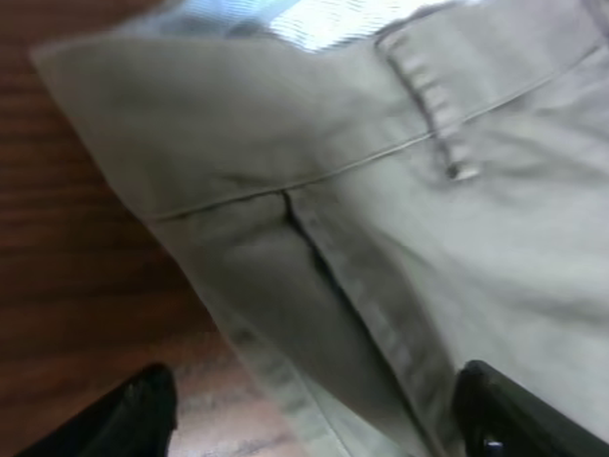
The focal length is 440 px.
[request] From this vantage point, how far off is the point at (319, 225), in cm?
[reply] 12.6 cm
[request] Distance of the point at (340, 28) from the lens, in cm?
[reply] 13.4 cm
[request] Relative to the point at (261, 75), how far back does the point at (488, 92) sit, in cm?
[reply] 2.9 cm
[request] Quick one: depth of the point at (41, 97), in cm?
[reply] 10.6 cm
